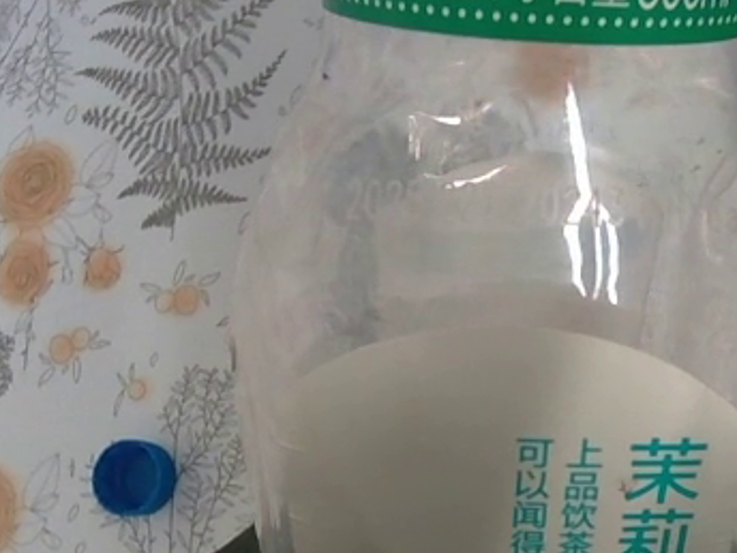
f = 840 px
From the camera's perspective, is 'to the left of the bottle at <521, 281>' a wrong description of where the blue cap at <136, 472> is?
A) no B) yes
A
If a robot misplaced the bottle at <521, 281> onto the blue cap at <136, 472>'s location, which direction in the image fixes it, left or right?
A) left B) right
B
